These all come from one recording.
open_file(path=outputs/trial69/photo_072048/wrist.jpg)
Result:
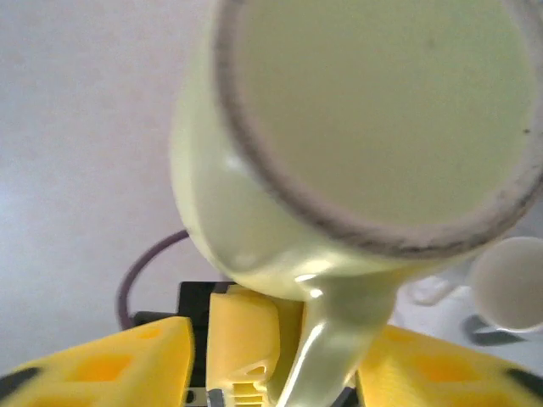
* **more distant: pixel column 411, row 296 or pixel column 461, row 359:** Pixel column 411, row 296
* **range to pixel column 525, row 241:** 30.7 centimetres
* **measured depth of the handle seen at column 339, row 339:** 6.3 centimetres
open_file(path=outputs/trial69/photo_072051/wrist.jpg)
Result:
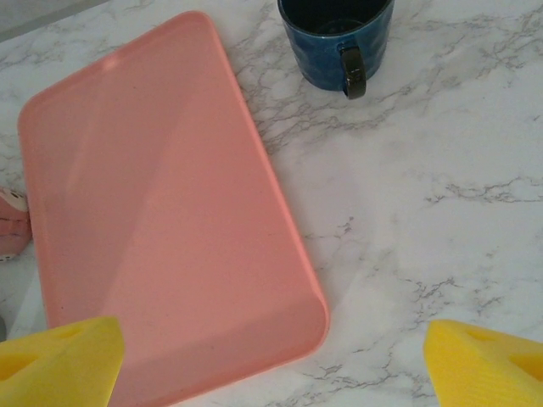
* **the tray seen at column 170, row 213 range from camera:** 33.5 centimetres
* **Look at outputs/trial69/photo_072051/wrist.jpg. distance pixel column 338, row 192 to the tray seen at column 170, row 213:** 16.6 centimetres
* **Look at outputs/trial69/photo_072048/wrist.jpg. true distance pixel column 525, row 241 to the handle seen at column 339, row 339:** 33.0 centimetres
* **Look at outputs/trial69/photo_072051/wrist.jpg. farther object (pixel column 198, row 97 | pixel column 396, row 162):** Pixel column 198, row 97
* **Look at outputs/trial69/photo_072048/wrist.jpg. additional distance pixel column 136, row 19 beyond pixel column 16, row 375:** 47.9 centimetres
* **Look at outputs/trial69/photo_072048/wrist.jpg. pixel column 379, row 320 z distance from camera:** 6.1 centimetres
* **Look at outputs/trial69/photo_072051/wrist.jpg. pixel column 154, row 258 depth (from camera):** 32.9 centimetres
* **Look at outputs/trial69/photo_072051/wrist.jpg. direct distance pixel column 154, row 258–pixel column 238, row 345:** 11.8 centimetres
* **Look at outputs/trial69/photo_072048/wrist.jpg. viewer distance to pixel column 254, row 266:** 6.7 centimetres
